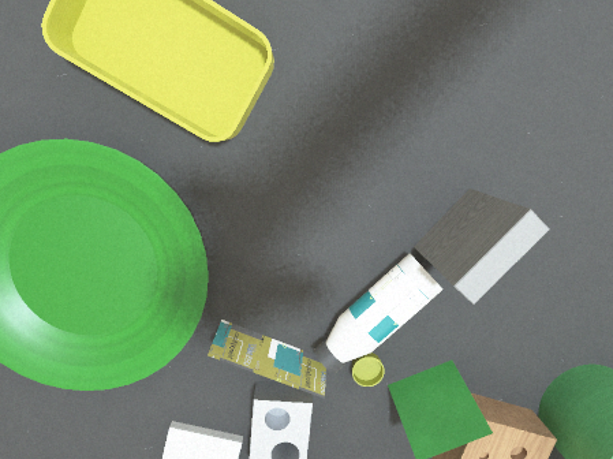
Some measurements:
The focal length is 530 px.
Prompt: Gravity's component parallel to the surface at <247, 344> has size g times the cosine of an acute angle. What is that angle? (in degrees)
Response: 13°

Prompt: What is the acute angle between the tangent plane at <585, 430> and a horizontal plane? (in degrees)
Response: 90°

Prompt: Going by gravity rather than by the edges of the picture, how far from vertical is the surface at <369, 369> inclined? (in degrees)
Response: 89°

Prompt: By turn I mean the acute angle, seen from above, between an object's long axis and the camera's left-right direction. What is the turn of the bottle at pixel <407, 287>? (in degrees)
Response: 44°

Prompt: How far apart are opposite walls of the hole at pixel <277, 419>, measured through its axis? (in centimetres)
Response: 2.4 cm

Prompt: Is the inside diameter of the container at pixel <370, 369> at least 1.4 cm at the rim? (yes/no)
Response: yes

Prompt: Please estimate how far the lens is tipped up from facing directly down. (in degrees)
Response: 11°

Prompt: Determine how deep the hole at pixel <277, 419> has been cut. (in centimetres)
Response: 2.6 cm

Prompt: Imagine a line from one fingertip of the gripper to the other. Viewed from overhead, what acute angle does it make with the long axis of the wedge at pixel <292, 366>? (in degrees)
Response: 25°

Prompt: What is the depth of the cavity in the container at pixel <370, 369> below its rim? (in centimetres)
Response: 1.1 cm

